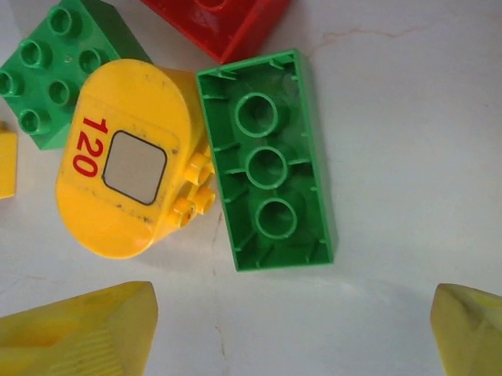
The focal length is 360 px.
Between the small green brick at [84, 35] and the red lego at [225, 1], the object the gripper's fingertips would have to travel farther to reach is the small green brick.
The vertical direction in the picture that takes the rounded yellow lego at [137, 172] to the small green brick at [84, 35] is up.
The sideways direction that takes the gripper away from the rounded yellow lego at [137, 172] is right.
